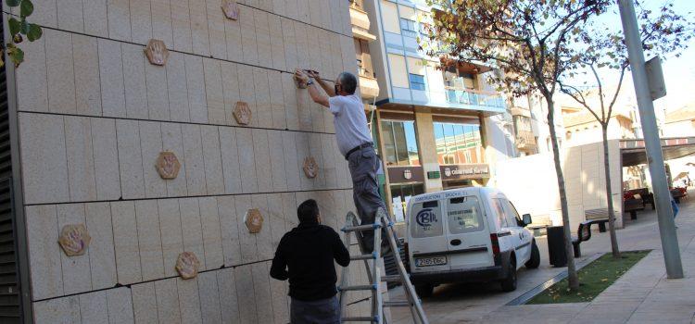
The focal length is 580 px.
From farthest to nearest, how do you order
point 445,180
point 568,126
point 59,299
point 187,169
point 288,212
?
point 568,126, point 445,180, point 288,212, point 187,169, point 59,299

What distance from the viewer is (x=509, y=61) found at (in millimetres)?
12227

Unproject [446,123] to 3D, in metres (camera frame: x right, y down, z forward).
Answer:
(6.09, -2.37, 35.75)

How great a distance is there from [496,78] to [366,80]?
13.9 m

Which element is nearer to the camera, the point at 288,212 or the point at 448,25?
the point at 288,212

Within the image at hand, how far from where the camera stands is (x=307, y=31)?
673 cm

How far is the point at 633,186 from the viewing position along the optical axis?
6756 cm

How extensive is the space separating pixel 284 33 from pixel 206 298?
9.87 feet

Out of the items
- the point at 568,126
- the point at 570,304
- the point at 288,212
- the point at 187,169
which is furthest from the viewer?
the point at 568,126

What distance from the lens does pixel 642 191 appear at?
115 ft

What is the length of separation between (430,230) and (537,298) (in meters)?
2.40

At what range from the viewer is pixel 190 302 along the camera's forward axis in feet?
15.7

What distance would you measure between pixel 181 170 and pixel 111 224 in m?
0.81

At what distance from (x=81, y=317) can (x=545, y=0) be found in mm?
10084

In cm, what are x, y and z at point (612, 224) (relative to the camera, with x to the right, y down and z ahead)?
(645, 152, 1407)

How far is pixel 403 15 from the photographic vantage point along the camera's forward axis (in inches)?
1267

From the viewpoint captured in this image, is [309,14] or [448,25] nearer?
[309,14]

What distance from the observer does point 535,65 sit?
1054cm

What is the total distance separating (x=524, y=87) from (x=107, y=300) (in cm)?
1206

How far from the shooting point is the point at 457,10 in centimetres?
1216

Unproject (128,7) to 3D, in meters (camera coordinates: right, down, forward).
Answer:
(-1.83, -1.29, 4.84)

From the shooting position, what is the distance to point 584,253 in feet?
54.2

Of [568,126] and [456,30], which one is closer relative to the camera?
[456,30]
